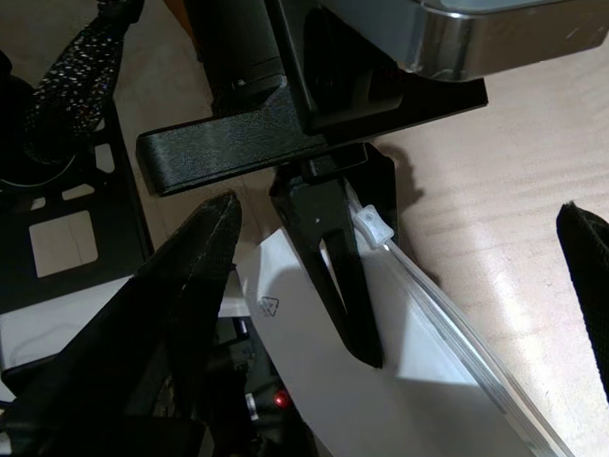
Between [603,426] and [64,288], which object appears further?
[64,288]

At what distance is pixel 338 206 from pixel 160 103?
1.317 metres

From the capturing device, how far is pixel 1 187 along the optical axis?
1.706ft

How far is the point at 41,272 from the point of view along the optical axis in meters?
0.505

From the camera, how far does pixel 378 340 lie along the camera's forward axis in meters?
0.167

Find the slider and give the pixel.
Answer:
(374,227)

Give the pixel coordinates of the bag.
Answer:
[346,379]

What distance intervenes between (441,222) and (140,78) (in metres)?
1.328

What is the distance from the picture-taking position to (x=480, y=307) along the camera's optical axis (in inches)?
10.23

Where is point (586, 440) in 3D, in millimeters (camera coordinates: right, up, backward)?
(154, -116, -227)

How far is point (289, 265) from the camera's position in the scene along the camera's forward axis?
180mm

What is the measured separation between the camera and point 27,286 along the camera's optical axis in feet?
1.632

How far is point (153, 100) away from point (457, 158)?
1.247 meters

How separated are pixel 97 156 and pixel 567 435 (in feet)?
1.704

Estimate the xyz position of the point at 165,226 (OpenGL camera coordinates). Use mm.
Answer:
(-341, 6, -1189)

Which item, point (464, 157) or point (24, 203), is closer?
point (464, 157)

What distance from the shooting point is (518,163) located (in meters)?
0.273

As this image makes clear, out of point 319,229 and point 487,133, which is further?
point 487,133

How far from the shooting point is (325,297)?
0.165m
